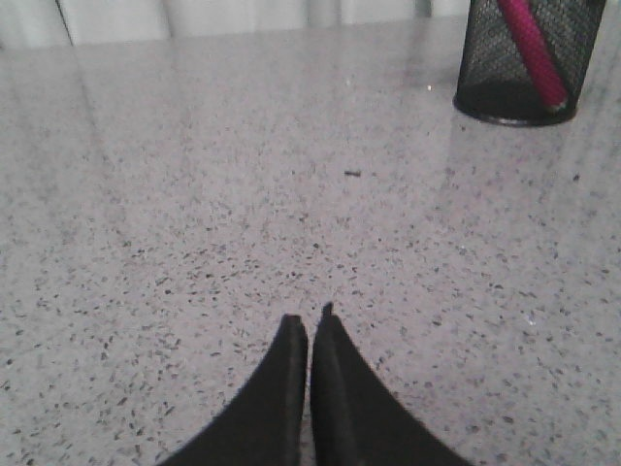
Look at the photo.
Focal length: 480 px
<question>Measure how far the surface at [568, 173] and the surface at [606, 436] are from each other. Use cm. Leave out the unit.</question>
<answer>16.0</answer>
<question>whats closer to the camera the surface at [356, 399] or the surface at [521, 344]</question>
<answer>surface at [356, 399]</answer>
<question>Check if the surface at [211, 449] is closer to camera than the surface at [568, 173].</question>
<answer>Yep.</answer>
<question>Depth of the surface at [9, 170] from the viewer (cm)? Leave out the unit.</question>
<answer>29.3</answer>
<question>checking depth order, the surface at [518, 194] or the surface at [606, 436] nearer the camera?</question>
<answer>surface at [606, 436]</answer>
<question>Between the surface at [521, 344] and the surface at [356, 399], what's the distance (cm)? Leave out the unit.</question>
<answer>11.3</answer>
